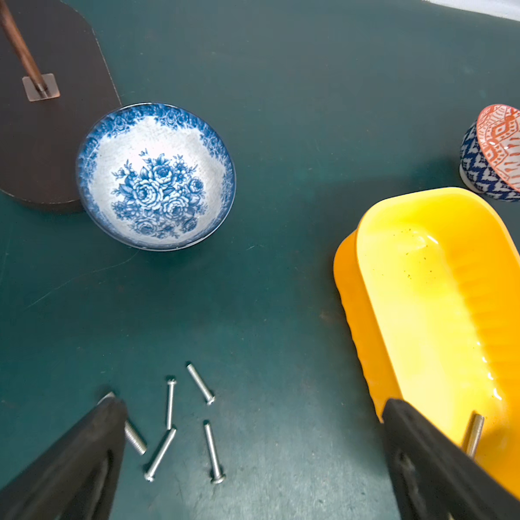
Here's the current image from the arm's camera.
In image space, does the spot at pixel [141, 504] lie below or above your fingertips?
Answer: The spot at pixel [141, 504] appears below the fingertips in the image.
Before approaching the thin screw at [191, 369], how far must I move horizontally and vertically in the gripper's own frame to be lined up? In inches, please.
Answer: The alignment correction needed for the thin screw at [191, 369] in the end effector's frame is 2.0in to the left and 3.8in down.
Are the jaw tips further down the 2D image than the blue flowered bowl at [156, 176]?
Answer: Yes.
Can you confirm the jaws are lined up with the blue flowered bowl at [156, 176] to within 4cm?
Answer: no
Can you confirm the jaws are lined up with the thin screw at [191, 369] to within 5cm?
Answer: no
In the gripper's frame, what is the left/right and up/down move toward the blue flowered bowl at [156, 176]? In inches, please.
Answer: The gripper should go 3.5in to the left and 1.0in up.
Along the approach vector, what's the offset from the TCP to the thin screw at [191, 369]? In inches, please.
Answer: Roughly 4.2in ahead of the tips.
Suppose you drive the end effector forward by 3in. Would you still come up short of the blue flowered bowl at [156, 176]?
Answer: yes
